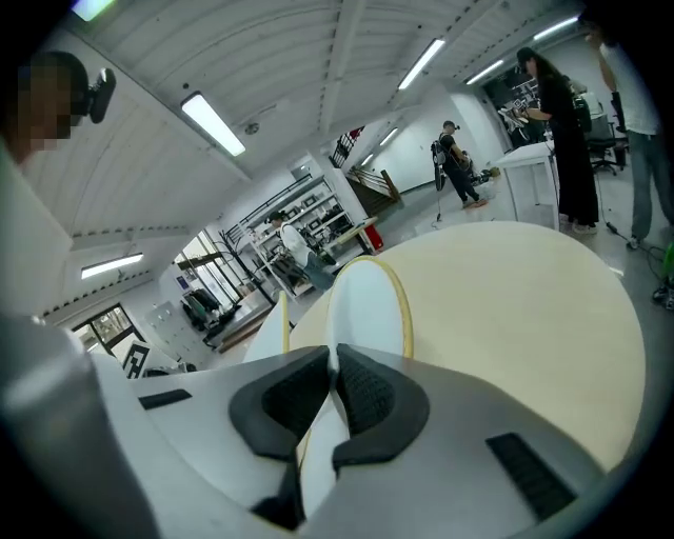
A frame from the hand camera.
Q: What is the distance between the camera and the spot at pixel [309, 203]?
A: Around 3.13 m
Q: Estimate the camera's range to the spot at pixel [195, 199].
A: Around 2.52 m
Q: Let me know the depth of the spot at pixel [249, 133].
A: Around 1.55 m
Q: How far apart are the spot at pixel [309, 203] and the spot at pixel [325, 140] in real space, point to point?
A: Around 1.70 m
